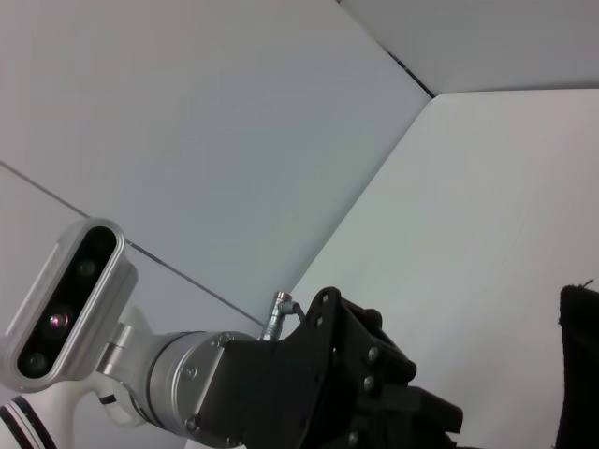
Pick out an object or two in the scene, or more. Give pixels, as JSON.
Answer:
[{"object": "bag", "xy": [580, 375]}]

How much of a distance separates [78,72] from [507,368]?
53.9 centimetres

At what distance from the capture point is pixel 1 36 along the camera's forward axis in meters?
0.608

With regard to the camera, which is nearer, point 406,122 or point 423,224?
point 423,224

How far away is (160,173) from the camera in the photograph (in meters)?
0.703

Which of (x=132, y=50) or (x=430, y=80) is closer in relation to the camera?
(x=132, y=50)

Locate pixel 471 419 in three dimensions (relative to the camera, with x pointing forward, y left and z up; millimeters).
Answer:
(432, -125, -146)

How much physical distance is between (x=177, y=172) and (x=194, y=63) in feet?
0.442

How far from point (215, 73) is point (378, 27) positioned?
22.2 centimetres

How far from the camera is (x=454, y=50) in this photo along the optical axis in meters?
0.676

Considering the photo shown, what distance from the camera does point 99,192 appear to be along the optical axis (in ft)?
2.237

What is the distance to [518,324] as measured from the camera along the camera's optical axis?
0.450 m

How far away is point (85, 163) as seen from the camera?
669mm

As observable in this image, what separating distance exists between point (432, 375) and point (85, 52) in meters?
0.505

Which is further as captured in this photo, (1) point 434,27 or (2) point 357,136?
(2) point 357,136

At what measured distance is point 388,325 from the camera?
0.570 metres

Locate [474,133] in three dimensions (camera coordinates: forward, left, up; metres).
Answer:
(0.661, -0.195, 0.108)

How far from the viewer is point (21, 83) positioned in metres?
0.625
